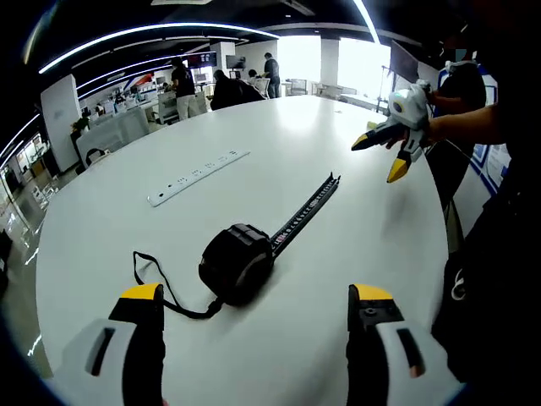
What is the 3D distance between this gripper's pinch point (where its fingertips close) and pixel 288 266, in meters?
0.121

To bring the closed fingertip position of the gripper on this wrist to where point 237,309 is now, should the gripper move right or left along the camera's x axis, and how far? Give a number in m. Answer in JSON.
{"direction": "left", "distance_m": 0.036}

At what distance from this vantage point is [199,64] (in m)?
2.579

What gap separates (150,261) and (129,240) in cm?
7.4

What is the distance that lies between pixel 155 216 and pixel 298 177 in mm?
313

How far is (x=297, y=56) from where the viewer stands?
424.9 cm

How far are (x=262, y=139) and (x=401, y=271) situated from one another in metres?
0.526

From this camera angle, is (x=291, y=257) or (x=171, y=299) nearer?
(x=171, y=299)

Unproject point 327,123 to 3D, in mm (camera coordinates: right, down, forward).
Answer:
(308, -394, 768)

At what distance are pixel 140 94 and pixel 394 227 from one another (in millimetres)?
6031

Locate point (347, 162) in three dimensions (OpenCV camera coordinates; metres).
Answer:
(0.234, -0.116, 0.453)

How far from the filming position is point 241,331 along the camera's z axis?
16.4 centimetres

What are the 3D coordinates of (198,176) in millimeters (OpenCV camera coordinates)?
(-154, -64, 393)

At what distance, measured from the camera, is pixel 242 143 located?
53.7 cm

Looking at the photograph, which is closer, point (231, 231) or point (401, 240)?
point (231, 231)

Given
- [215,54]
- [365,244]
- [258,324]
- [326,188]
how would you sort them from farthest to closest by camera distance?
[215,54]
[326,188]
[365,244]
[258,324]

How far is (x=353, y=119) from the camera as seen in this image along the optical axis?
0.899 m

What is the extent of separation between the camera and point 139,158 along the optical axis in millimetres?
499

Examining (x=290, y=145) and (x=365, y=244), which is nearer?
(x=365, y=244)

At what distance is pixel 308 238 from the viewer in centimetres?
26.5

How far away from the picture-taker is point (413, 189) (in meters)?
0.372

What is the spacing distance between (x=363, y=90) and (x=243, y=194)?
5416mm

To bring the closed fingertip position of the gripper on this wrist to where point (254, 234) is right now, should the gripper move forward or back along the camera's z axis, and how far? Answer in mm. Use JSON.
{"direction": "forward", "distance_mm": 61}

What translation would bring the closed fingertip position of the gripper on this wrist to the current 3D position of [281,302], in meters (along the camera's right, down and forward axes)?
(0.017, 0.060, 0.076)

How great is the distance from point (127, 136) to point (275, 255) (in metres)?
0.963

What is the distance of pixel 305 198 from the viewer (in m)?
0.335

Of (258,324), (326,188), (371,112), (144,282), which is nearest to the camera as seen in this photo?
(258,324)
